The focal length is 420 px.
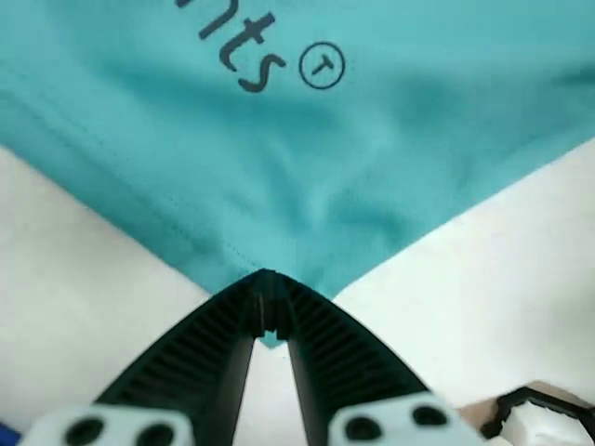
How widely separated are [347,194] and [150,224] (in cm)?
6.9

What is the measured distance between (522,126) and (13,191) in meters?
0.165

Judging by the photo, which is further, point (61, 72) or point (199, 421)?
point (61, 72)

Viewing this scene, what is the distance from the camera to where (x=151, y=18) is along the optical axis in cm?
11.1

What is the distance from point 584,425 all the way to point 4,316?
0.304 m

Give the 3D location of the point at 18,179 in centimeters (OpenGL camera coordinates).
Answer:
(-8.8, 1.4, -13.3)

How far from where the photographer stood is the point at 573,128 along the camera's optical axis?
13.9 centimetres

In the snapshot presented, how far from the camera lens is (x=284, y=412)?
217 mm

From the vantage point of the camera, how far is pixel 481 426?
0.830 ft

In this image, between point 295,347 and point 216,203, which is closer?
point 295,347

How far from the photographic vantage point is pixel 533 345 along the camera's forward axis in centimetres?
20.8

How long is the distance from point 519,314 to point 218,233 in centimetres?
14.4

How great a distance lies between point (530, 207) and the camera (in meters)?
0.161

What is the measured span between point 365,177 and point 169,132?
6.5 cm

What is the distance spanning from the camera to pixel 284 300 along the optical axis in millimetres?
116

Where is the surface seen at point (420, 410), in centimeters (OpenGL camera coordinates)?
(2.3, -3.5, -7.9)

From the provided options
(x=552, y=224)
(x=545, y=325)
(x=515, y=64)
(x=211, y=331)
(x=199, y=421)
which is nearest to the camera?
(x=199, y=421)

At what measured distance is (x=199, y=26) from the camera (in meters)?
0.114

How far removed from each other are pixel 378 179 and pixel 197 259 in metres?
0.071

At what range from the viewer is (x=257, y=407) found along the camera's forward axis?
21.2 cm

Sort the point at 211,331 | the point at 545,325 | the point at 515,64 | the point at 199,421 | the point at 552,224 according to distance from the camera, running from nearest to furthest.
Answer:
the point at 199,421
the point at 211,331
the point at 515,64
the point at 552,224
the point at 545,325

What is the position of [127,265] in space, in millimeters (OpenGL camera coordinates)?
(-63, -15, -156)

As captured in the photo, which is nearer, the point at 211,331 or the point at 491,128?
the point at 211,331
